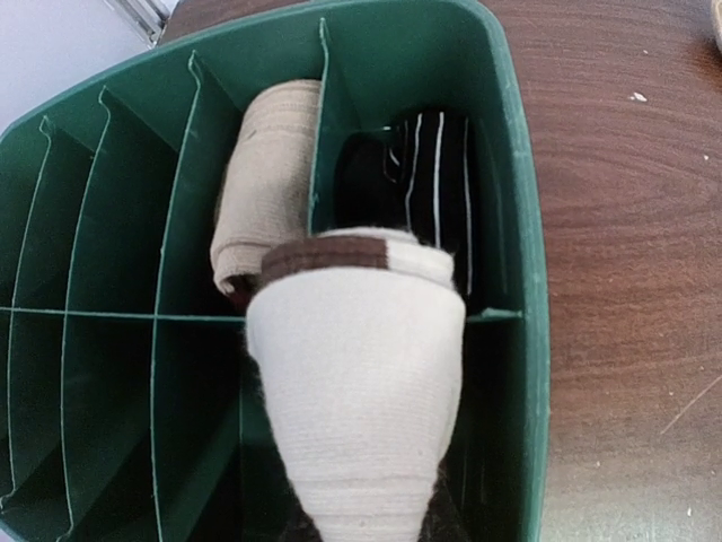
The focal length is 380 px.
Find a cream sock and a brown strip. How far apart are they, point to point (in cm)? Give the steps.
Cream sock: pixel (357, 313), depth ≈ 7.2 cm
Brown strip: pixel (344, 251), depth ≈ 7.8 cm
Difference in the image plane ≈ 1.3 cm
Depth difference = 7.8 - 7.2 = 0.6 cm
Distance = √(difference in the image plane² + depth difference²) = √(1.3² + 0.6²) = 1.4 cm
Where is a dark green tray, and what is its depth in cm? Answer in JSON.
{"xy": [131, 381], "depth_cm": 16.5}
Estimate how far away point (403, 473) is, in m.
0.06
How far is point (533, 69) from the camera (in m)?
0.18
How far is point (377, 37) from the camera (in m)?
0.13
